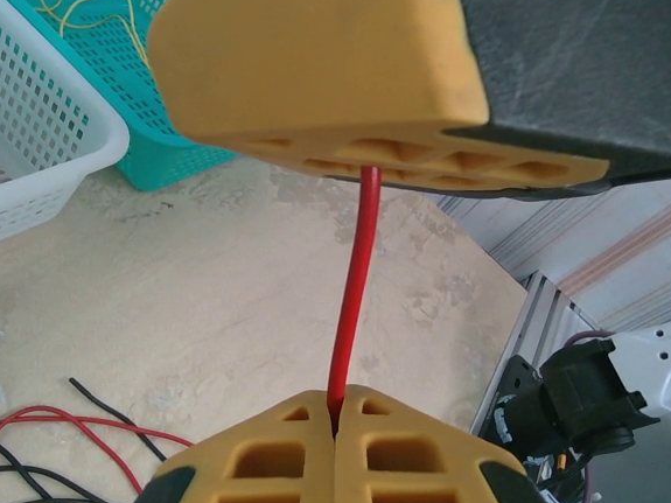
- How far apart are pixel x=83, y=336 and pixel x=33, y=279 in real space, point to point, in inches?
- About 2.4 inches
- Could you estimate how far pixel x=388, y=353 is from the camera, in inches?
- About 18.7 inches
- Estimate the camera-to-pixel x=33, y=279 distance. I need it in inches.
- About 13.5 inches
